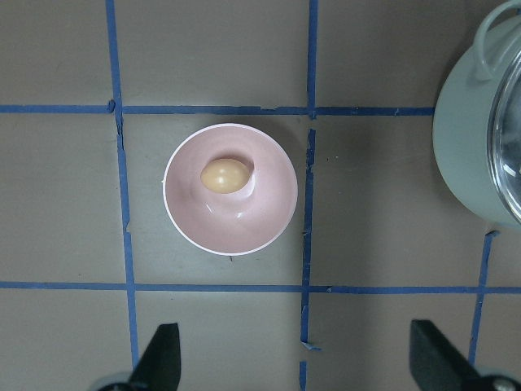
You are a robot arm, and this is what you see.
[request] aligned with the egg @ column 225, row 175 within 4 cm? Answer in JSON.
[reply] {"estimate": false}
